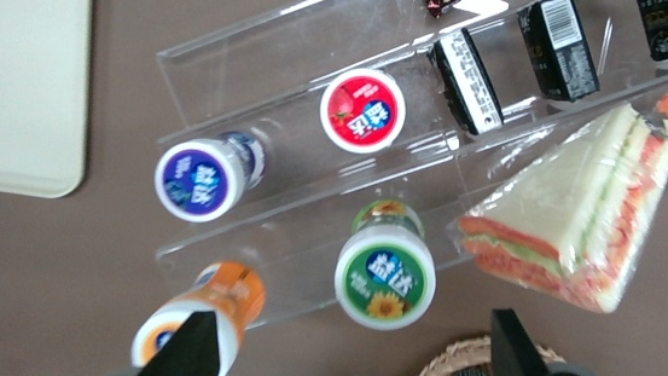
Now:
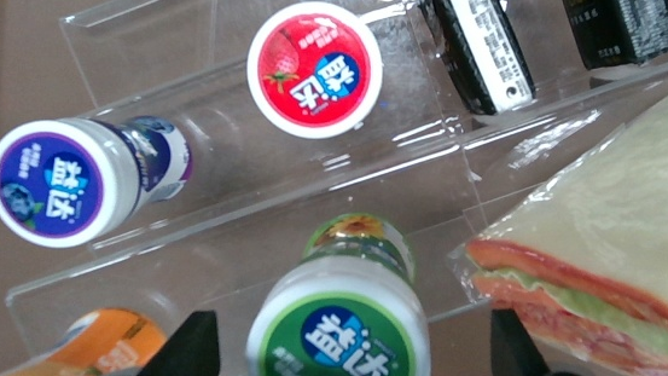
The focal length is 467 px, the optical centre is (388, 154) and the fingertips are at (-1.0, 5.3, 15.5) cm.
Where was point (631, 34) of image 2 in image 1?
[566, 83]
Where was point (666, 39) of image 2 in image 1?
[589, 86]
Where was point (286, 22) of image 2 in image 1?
[345, 81]
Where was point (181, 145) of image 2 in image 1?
[260, 152]
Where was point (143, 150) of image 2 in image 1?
[243, 158]
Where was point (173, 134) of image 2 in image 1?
[254, 144]
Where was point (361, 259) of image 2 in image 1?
[393, 226]
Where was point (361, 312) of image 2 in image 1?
[398, 254]
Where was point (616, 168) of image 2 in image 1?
[545, 174]
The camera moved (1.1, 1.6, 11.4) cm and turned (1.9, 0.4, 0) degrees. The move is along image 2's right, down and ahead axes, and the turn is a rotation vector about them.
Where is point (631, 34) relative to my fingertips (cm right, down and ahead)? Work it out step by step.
In image 1: (566, 83)
Lens distortion: small
Without the rotation = (566, 83) rotated by (-1.9, -0.4, 0) degrees = (561, 99)
Parallax in x = 561 − 631 = -70 px
Pixels from centre = 561 − 388 = 173 px
Depth = (focal length × move right − pixels from centre × move ahead) ÷ parallax = (467 × 1.1 − 173 × 11.4) ÷ (-70) = (513.7 − 1972.2) ÷ (-70) = -1458.5 ÷ (-70) = 20.8 cm
Right of the camera = (x − centre x) × depth ÷ focal length = (631 − 388) × 20.8 ÷ 467 = 10.8 cm
Down from the camera = (y − centre y) × depth ÷ focal length = (34 − 154) × 20.8 ÷ 467 = -5.3 cm
Offset = (right, down, depth) − fingertips = (10.8, -5.3, 20.8) − (-1.0, 5.3, 15.5) = (11.8, -10.6, 5.3) cm
Would closing now pinch that exact spot? no
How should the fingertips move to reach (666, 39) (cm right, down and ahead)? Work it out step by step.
In image 1: (589, 86)
Lens distortion: small
Without the rotation = (589, 86) rotated by (-1.9, -0.4, 0) degrees = (584, 102)
Parallax in x = 584 − 666 = -82 px
Pixels from centre = 584 − 388 = 196 px
Depth = (focal length × move right − pixels from centre × move ahead) ÷ parallax = (467 × 1.1 − 196 × 11.4) ÷ (-82) = (513.7 − 2234.4) ÷ (-82) = -1720.7 ÷ (-82) = 21.0 cm
Right of the camera = (x − centre x) × depth ÷ focal length = (666 − 388) × 21.0 ÷ 467 = 12.5 cm
Down from the camera = (y − centre y) × depth ÷ focal length = (39 − 154) × 21.0 ÷ 467 = -5.2 cm
Offset = (right, down, depth) − fingertips = (12.5, -5.2, 21.0) − (-1.0, 5.3, 15.5) = (13.5, -10.5, 5.5) cm
Would closing now pinch that exact spot? no
